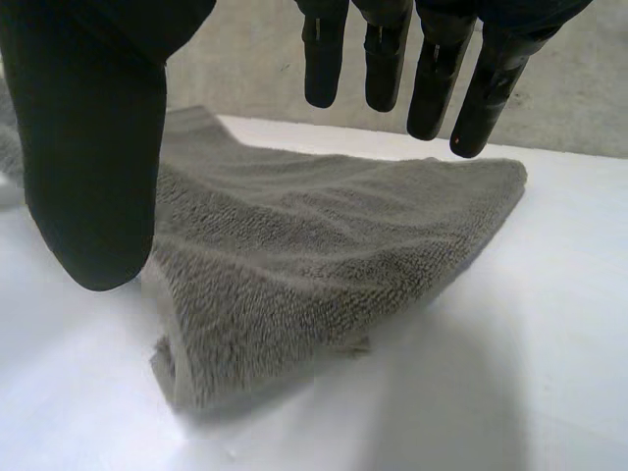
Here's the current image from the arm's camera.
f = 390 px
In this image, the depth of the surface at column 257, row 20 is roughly 735 millimeters.
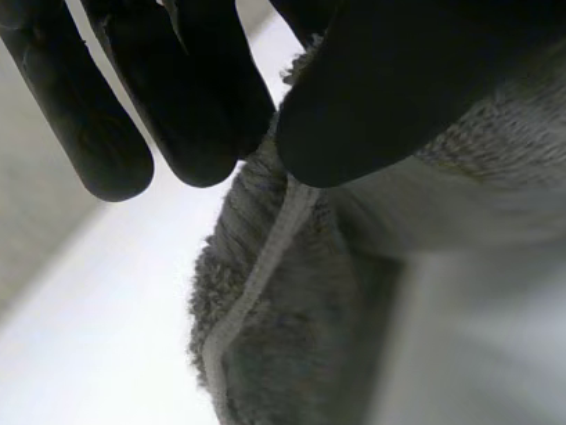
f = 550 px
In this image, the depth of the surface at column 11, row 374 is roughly 464 millimeters.
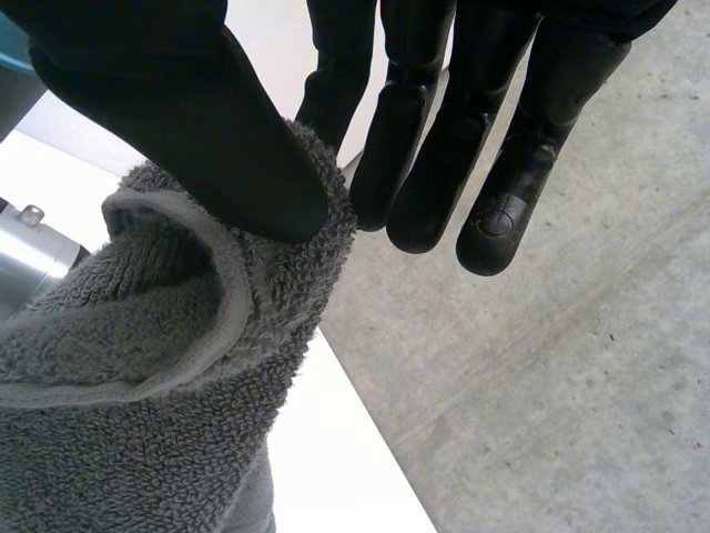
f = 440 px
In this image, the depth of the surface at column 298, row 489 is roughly 567 millimeters.
